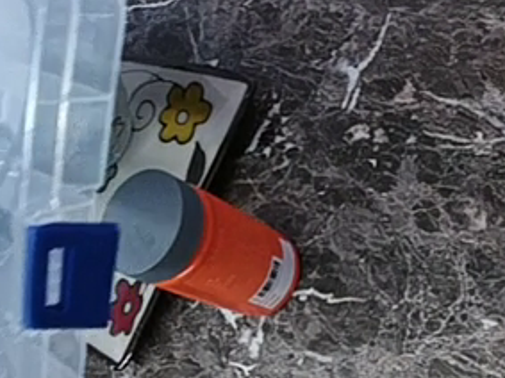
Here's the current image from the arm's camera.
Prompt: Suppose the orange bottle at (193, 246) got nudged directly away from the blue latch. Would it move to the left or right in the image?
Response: right

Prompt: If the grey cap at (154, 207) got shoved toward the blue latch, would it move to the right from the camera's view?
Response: no

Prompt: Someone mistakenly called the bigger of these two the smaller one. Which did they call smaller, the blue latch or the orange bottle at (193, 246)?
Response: the orange bottle

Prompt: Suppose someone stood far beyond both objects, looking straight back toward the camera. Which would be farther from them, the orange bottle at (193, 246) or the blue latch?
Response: the blue latch

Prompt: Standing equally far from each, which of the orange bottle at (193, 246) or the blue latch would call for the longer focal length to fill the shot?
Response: the blue latch

